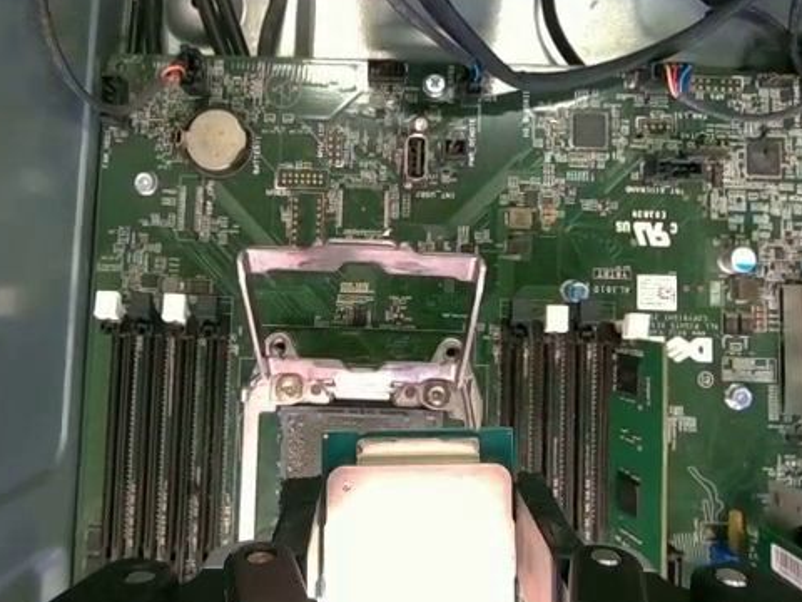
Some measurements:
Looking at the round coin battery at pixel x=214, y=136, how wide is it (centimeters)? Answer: 2.3 cm
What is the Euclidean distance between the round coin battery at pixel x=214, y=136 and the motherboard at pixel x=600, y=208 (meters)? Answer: 0.128 m
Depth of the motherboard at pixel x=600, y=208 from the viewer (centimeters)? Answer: 21.7 cm
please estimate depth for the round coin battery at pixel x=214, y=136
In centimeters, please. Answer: 21.4 cm
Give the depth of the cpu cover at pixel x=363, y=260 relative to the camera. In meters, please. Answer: 0.216 m
